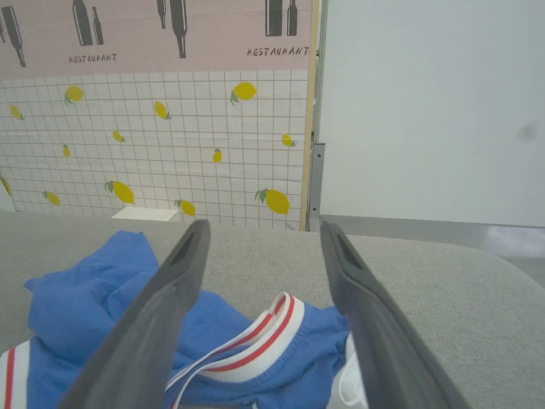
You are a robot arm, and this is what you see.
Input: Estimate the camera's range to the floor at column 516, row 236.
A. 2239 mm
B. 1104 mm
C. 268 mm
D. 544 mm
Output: B
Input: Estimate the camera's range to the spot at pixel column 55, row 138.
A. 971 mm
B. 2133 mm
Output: A
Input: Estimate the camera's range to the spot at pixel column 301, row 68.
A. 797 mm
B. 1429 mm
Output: A
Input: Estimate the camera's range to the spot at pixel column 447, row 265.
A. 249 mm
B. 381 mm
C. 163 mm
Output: B
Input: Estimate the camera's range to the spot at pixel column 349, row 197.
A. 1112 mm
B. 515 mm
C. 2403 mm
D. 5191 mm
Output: A
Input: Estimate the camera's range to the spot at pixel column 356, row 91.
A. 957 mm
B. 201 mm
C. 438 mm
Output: A
